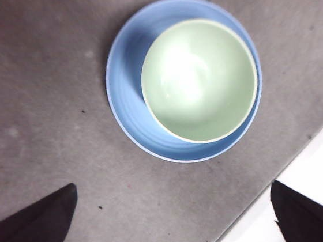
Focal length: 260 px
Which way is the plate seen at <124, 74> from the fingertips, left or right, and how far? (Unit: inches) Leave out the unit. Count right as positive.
-2.5
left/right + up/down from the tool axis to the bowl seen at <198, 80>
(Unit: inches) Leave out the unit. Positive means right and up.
[1.2, 0.3]
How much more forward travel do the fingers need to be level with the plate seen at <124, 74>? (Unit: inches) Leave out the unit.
8.6
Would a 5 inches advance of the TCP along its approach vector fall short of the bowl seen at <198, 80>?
yep
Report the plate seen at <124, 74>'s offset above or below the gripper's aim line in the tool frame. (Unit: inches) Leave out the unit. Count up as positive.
0.7
